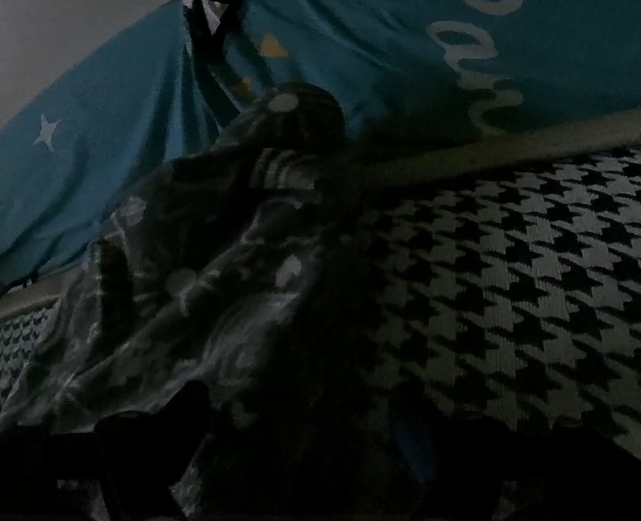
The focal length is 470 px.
Relative to the camera, the spot at [258, 297] sits at a depth of 211 millimetres.
The spot at [79, 226] appears at a camera distance of 414 millimetres.
The nearer to the camera, of the spot at [78, 88] and the spot at [488, 258], is the spot at [488, 258].
The distance between the camera and the spot at [625, 16] comes out to 209 millimetres.
The depth at the spot at [497, 155] is 263 millimetres.
Looking through the camera, the spot at [622, 59] is about 221 millimetres away.
